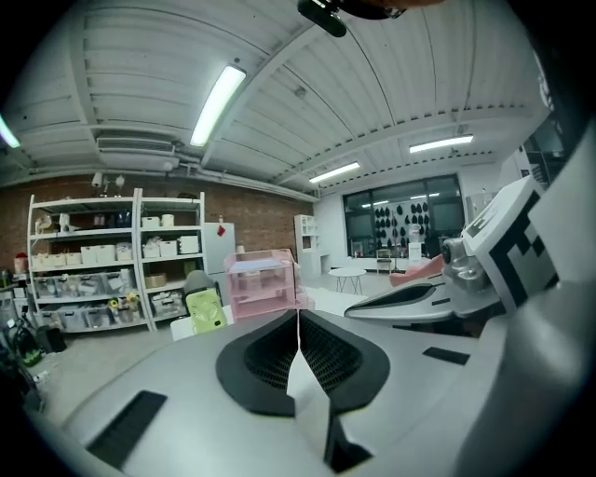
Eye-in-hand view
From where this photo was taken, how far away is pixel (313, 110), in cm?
154.7 centimetres or so.
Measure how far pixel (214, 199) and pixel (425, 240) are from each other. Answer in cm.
That's roughly 418.1 centimetres.
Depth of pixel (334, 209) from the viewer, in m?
It's 4.593 metres away.
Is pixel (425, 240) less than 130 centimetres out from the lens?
nope
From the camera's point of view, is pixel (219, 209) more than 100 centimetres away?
yep
